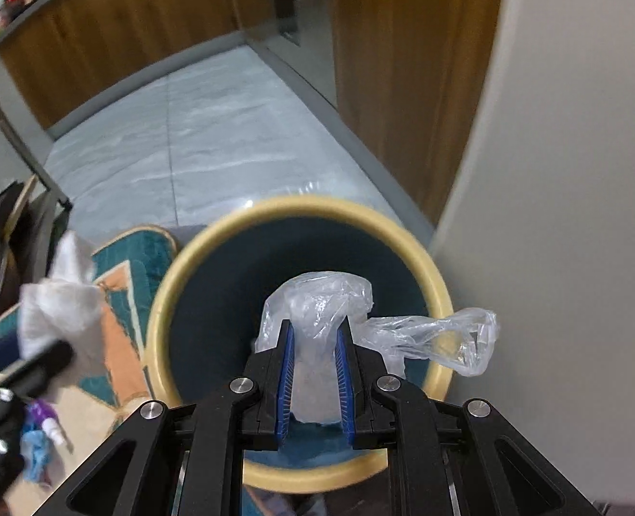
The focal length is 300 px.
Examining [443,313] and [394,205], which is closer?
[443,313]

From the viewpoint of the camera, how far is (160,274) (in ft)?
1.02

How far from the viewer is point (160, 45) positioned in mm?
1012

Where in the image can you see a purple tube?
[43,414]

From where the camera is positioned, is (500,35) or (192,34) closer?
(500,35)

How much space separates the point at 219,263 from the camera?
29.2 cm

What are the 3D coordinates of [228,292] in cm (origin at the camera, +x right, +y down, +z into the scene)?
(-10.0, 3.9, 32.3)

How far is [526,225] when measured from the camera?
142 millimetres

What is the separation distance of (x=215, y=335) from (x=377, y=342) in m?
0.25

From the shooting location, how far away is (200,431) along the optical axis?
0.06 m

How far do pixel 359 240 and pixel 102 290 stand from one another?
0.30 metres

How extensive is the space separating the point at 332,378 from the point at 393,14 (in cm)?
40.9

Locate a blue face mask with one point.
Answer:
(33,457)

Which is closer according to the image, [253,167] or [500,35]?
[500,35]

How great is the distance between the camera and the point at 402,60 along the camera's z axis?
322 mm

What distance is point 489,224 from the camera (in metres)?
0.18

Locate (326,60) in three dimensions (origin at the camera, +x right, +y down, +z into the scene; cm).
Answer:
(2.0, -41.7, 52.6)

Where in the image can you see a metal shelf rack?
[13, 139]

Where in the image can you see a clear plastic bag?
(321, 303)

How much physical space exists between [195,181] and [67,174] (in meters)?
0.74

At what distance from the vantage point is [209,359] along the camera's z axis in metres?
0.30
